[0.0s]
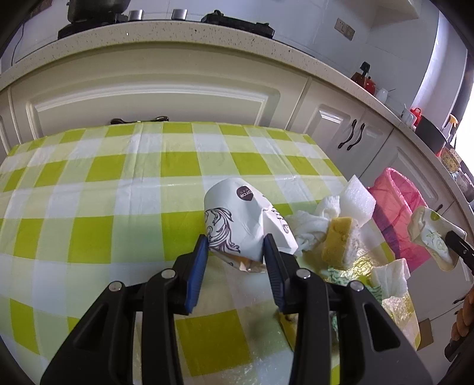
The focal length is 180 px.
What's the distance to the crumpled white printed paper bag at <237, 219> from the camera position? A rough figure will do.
12 cm.
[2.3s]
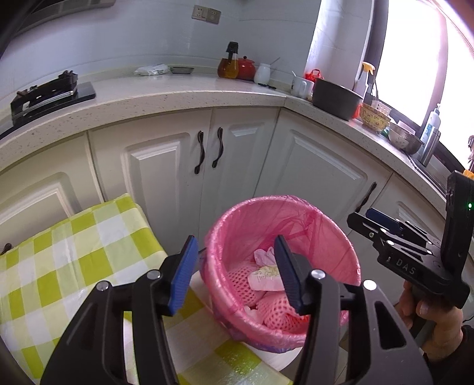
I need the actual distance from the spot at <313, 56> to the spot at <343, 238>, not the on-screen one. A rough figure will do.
84 cm.
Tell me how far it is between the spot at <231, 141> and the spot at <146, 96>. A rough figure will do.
32 cm.
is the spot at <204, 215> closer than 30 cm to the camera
Nope.
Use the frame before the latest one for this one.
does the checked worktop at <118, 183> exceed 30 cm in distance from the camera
Nope.
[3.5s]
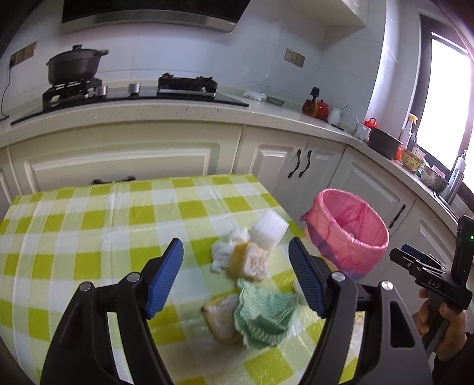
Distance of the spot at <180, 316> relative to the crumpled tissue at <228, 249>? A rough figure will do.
13 cm.
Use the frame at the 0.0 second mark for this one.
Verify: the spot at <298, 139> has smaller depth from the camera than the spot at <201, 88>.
Nope.
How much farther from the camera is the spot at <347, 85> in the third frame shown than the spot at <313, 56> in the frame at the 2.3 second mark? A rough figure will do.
23 cm.
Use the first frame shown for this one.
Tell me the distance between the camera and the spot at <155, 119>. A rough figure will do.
33 cm.
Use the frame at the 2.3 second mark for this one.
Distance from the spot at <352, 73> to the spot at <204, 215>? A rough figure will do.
112 cm.
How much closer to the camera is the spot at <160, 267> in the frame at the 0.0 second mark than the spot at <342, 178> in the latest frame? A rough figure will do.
67 cm.
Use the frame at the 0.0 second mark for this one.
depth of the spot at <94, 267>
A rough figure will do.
13 cm.
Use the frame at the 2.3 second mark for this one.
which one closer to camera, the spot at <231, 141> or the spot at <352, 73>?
The spot at <231, 141>.
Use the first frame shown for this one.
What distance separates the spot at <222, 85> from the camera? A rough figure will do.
33 cm.
